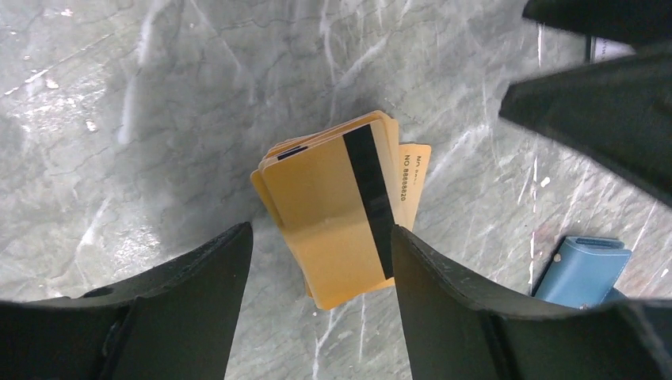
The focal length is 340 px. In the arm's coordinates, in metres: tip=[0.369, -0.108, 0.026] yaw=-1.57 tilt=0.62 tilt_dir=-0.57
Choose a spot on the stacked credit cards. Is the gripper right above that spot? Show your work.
Stacked credit cards: pixel (321, 199)
Where the gripper would land: (317, 227)
Gap right in the image: about 0.001 m
Gap up in the image: about 0.014 m
Image right, in the arm's axes = (cos(yaw), sin(yaw)) = (cos(-1.57), sin(-1.57)) = (0.001, -1.000)
Image up, in the arm's axes = (-sin(yaw), cos(yaw)) = (1.000, 0.001)
Move = gap right * image right + gap up * image up = 0.001 * (0.001, -1.000) + 0.014 * (1.000, 0.001) = (0.014, -0.001) m
Target = tip + move = (0.369, -0.108) + (0.014, -0.001) = (0.383, -0.109) m
Length of the move = sqrt(0.014^2 + (-0.001)^2) = 0.014 m
Lined up (within 0.02 m)? 0.014 < 0.02, so yes
